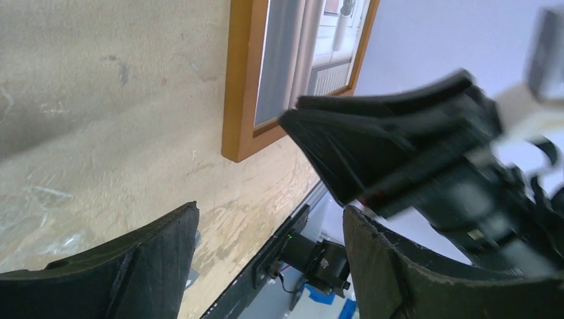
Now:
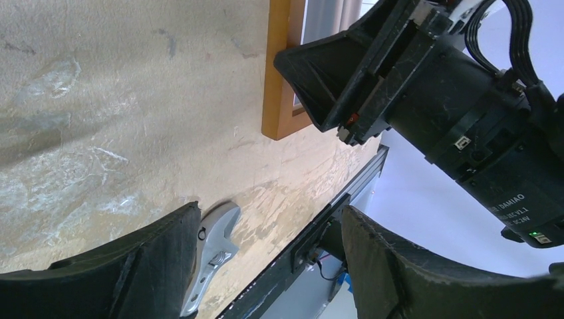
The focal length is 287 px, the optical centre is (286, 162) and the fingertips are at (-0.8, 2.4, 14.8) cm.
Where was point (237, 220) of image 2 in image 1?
[197, 244]
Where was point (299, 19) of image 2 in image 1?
[259, 45]
